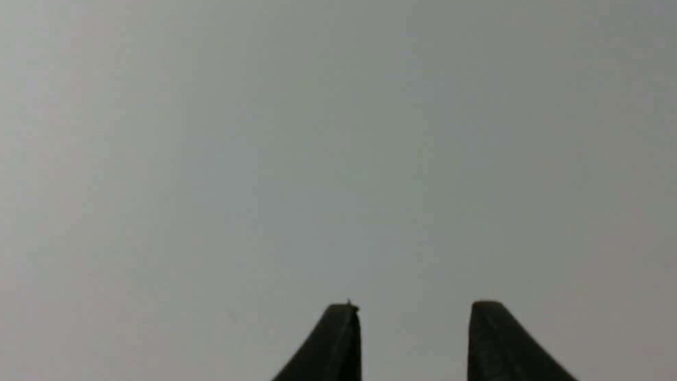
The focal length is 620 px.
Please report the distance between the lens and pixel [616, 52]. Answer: 36.0 cm
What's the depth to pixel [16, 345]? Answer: 43.6 cm
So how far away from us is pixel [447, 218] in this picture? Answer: 38.5 cm
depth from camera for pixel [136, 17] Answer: 39.5 cm
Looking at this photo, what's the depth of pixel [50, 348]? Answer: 43.3 cm
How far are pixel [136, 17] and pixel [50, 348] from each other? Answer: 22.4 cm
